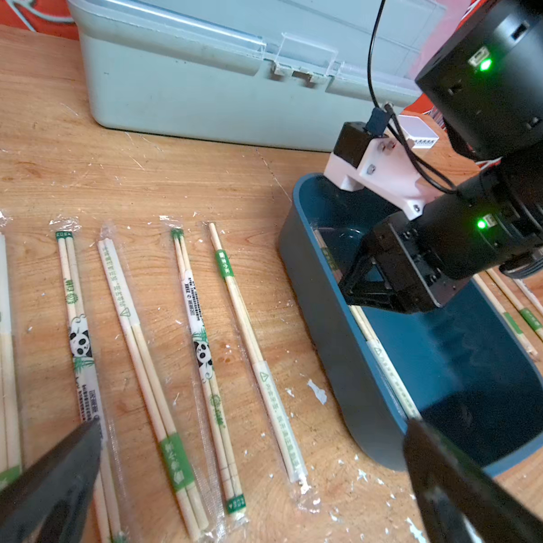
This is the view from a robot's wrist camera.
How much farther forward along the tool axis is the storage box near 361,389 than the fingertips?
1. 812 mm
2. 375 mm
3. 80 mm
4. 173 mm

3. 80 mm

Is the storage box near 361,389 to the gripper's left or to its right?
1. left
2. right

2. right

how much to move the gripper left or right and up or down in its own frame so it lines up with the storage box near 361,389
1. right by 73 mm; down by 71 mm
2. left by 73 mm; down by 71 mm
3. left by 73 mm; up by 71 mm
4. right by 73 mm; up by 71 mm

1. right by 73 mm; down by 71 mm

